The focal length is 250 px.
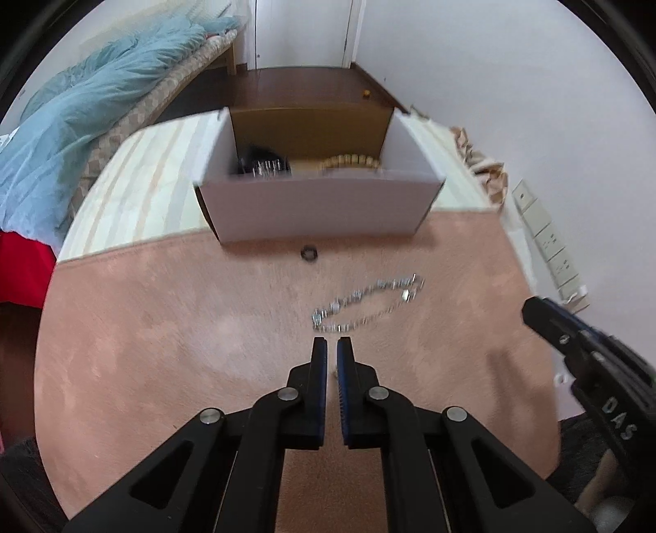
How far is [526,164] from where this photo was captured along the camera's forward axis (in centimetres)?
56.2

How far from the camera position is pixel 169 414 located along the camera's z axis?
13.4cm

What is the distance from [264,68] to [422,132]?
7.240ft

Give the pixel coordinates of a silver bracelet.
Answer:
[365, 303]

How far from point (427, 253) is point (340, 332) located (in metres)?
0.11

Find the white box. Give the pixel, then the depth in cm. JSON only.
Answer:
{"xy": [319, 209], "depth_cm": 18.4}

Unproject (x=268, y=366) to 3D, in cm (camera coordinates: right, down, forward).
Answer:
(-4.2, 6.1, 16.3)

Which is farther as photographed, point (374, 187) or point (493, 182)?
point (493, 182)

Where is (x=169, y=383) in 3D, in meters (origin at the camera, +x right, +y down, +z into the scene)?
(-0.117, 0.077, 0.146)

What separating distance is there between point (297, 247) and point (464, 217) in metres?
0.19

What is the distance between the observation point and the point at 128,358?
0.481 feet

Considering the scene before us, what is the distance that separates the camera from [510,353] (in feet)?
0.60

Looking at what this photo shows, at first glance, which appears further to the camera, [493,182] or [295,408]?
[493,182]

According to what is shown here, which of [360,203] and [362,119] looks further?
[362,119]

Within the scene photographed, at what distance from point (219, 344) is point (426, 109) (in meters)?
1.37

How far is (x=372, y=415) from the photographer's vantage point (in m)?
0.07

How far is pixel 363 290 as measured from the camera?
0.20 metres

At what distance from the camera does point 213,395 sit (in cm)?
14.7

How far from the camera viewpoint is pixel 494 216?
0.27 m

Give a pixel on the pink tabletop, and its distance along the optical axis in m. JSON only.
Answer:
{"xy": [164, 327], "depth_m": 0.164}
